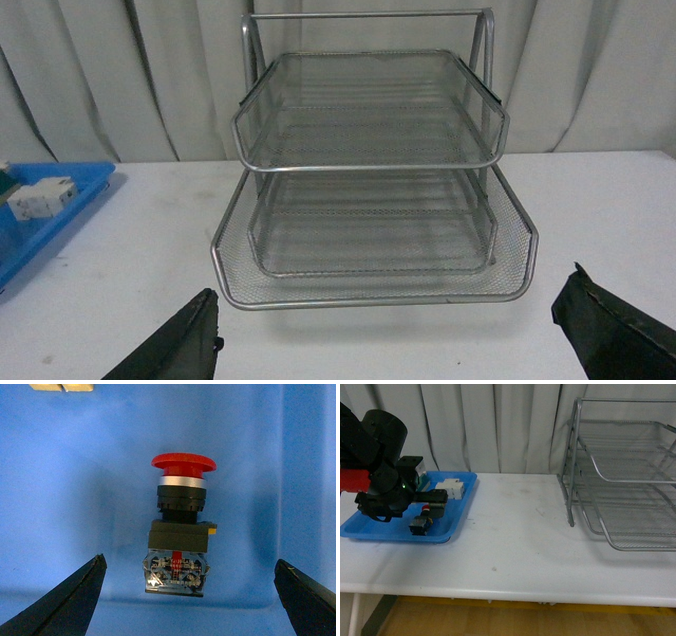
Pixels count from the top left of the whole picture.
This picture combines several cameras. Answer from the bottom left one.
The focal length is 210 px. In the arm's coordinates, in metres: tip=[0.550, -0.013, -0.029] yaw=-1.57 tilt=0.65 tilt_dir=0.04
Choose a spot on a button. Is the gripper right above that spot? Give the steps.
Button: at (180, 528)
Spot straight below the gripper: (184, 555)
Offset right in the image ≈ -0.003 m
Offset up in the image ≈ 0.014 m
Image right, in the arm's axes = (cos(yaw), sin(yaw)) = (cos(-1.57), sin(-1.57)) = (0.001, -1.000)
Image up, in the arm's axes = (-sin(yaw), cos(yaw)) = (1.000, 0.001)
Move = offset right × image right + offset up × image up = -0.003 × (0.001, -1.000) + 0.014 × (1.000, 0.001) = (0.014, 0.003) m
New position = tip + move = (0.550, -0.013) + (0.014, 0.003) = (0.564, -0.010) m
Length of the move = √(0.014² + 0.003²) = 0.014 m
Lined up (within 0.02 m)? 0.014 < 0.02, so yes
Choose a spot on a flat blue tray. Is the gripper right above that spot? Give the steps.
Flat blue tray: at (62, 489)
Spot straight below the gripper: (184, 555)
Offset right in the image ≈ -0.084 m
Offset up in the image ≈ 0.041 m
Image right, in the arm's axes = (cos(yaw), sin(yaw)) = (cos(-1.57), sin(-1.57)) = (0.001, -1.000)
Image up, in the arm's axes = (-sin(yaw), cos(yaw)) = (1.000, 0.001)
Move = offset right × image right + offset up × image up = -0.084 × (0.001, -1.000) + 0.041 × (1.000, 0.001) = (0.041, 0.084) m
New position = tip + move = (0.550, -0.013) + (0.041, 0.084) = (0.591, 0.071) m
Length of the move = √(0.041² + 0.084²) = 0.093 m
Lined up (within 0.02 m)? 0.093 ≥ 0.02, so no
